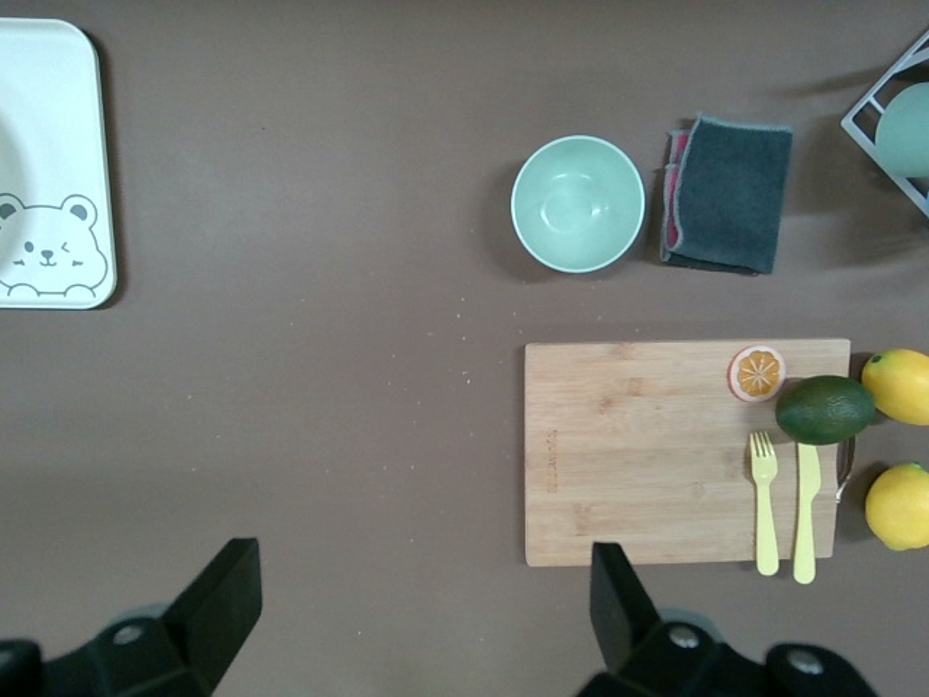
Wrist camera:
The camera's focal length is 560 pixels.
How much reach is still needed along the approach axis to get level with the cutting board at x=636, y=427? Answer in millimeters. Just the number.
401
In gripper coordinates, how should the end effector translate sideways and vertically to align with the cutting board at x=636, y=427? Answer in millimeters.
right 186, then down 65
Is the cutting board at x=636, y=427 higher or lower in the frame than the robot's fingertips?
higher
